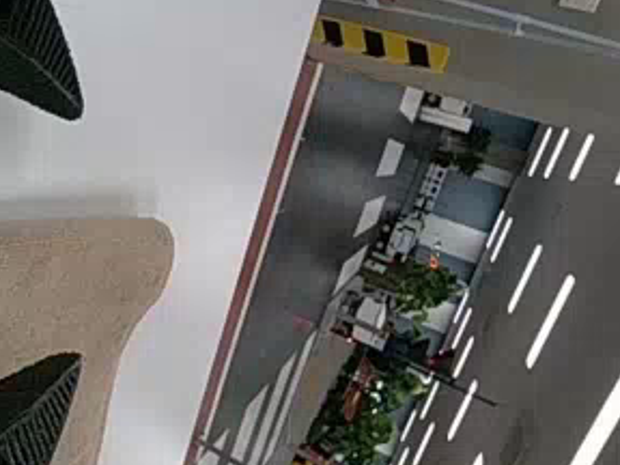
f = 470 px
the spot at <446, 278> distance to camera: 31.7 feet
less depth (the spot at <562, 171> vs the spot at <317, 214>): The spot at <317, 214>
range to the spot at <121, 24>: 0.8 feet
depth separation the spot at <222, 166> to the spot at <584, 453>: 10.7 feet
